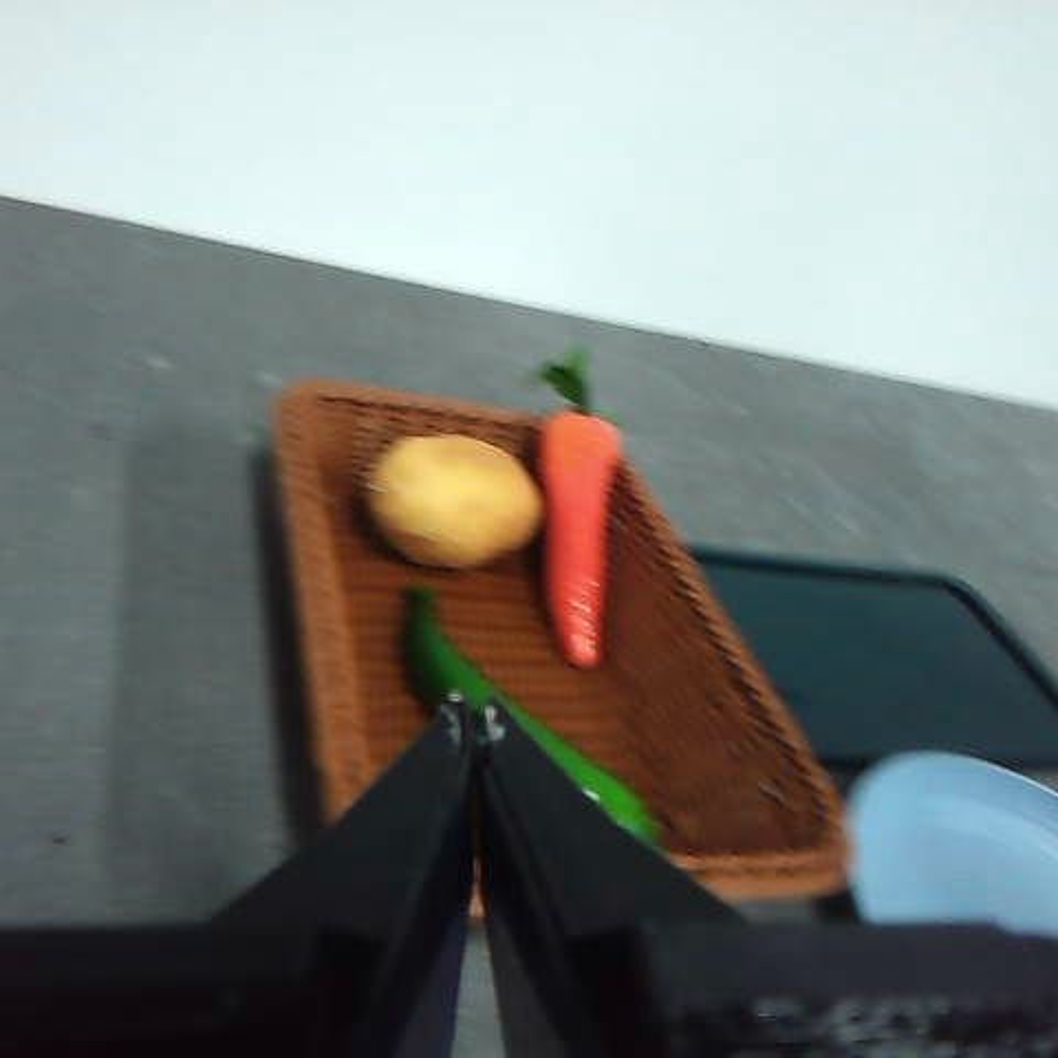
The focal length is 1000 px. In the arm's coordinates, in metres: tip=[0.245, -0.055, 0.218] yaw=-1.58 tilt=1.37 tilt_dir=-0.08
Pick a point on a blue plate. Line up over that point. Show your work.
Blue plate: pixel (999, 849)
Spot straight below the gripper: below the picture
Gap right in the picture ≈ 0.324 m
Gap up in the picture ≈ 0.221 m
Picture right, in the arm's axes = (cos(yaw), sin(yaw)) = (cos(-1.58), sin(-1.58)) = (-0.009, -1.000)
Picture up, in the arm's axes = (-sin(yaw), cos(yaw)) = (1.000, -0.009)
Move = gap right · picture right + gap up · picture up = 0.324 · (-0.009, -1.000) + 0.221 · (1.000, -0.009) = (0.218, -0.326) m
Target = tip + move = (0.245, -0.055) + (0.218, -0.326) = (0.463, -0.381) m
Length of the move = √(0.218² + (-0.326)²) = 0.392 m
Already lined up (within 0.02 m)? 0.392 ≥ 0.02, so no
